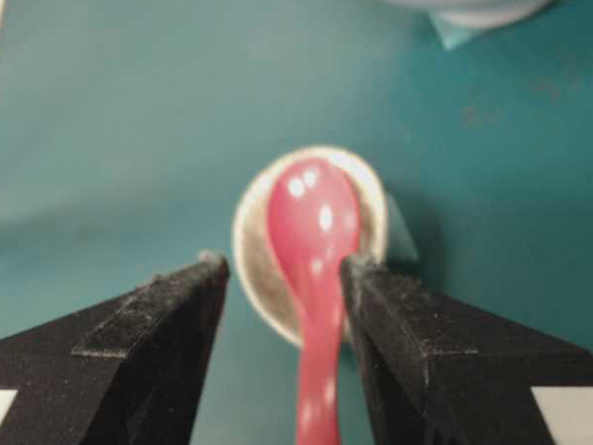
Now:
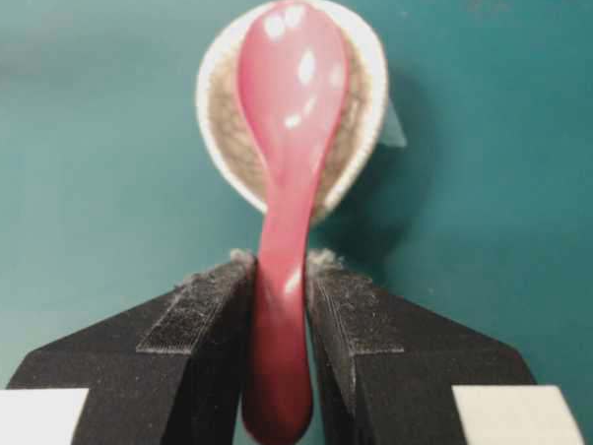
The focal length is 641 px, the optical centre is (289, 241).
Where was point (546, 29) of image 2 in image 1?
[533, 132]
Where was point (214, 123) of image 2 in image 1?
[249, 268]
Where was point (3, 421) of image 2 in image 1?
out of view
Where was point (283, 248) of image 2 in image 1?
[303, 383]
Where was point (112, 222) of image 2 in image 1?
hidden
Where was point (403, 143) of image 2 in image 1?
[415, 256]
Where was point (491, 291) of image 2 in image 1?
hidden
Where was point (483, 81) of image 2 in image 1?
[481, 190]
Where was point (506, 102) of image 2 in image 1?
[503, 208]
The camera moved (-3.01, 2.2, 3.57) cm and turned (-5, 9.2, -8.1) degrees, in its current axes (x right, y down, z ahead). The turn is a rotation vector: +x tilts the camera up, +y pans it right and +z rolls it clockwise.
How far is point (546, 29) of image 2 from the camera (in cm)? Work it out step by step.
In image 1: (533, 132)
Lens distortion: small
With the camera's turn undone = (533, 132) rotated by (5, -9.2, 8.1) degrees = (440, 108)
Parallax in x = 440 − 546 = -106 px
Pixels from centre = 440 − 289 = 151 px
Depth = (focal length × move right − pixels from centre × move ahead) / parallax = (641 × (-3.01) − 151 × 3.57) / (-106) = (-1929.41 − 539.07) / (-106) = -2468.48 / (-106) = 23.3 cm
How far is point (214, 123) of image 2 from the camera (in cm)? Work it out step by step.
In image 1: (249, 268)
Lens distortion: small
With the camera's turn undone = (249, 268) rotated by (5, -9.2, 8.1) degrees = (144, 199)
Parallax in y = 199 − 123 = 76 px
Pixels from centre = 199 − 241 = -42 px
Depth = (focal length × move down − pixels from centre × move ahead) / parallax = (641 × 2.2 − (-42) × 3.57) / 76 = (1410.2 − (-149.94)) / 76 = 1560.14 / 76 = 20.5 cm
